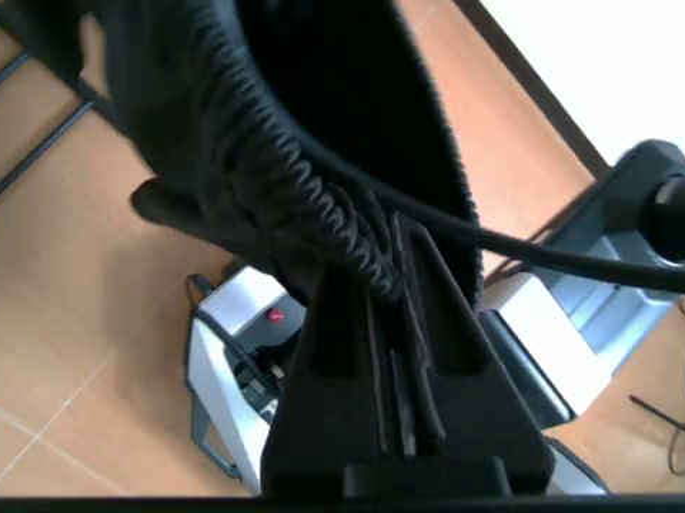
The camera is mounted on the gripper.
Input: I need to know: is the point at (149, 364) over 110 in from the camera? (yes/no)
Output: No.
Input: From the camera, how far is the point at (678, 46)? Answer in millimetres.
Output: 1084 mm.
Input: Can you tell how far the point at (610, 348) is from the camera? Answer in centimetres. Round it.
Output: 45 cm.
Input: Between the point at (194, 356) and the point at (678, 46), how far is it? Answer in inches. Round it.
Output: 52 in.
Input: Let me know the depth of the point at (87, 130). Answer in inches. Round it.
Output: 44 in.
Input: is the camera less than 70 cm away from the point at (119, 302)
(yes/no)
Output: No.
